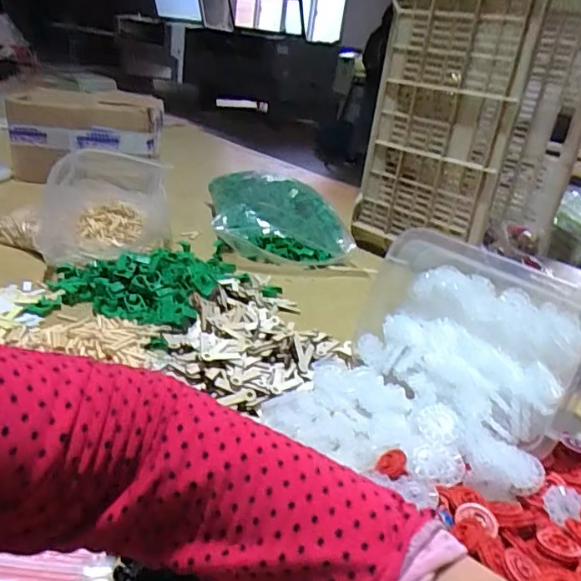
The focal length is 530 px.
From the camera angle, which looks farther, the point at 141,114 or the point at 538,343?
the point at 141,114

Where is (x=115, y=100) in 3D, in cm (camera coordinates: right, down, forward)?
(-36.9, -40.1, 111.0)

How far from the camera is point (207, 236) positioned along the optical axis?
97.3cm

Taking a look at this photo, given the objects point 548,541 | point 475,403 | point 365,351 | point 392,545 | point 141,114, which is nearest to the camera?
point 392,545

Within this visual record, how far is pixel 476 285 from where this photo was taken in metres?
0.62

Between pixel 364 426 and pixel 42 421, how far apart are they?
370 mm

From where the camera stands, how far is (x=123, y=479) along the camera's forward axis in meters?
0.25

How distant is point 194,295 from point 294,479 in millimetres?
449

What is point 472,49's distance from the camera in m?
0.82

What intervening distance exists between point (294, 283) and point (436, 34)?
446 mm

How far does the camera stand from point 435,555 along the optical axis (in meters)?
0.23

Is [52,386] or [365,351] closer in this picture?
[52,386]

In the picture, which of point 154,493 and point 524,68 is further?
point 524,68

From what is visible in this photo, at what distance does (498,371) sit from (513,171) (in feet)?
2.25

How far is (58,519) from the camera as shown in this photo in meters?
0.24

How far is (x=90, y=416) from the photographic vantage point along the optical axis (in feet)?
0.78

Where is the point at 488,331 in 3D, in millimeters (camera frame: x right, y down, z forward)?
(213, 44, 564)

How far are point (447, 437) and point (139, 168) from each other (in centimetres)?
58.5

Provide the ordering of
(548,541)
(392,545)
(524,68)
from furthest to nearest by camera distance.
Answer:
1. (524,68)
2. (548,541)
3. (392,545)

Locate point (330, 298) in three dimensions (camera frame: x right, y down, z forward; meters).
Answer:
(0.060, 0.012, 0.795)

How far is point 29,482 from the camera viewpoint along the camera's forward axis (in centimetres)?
21.7

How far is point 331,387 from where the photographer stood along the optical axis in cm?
57.7

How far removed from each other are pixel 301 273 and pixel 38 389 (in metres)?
0.67
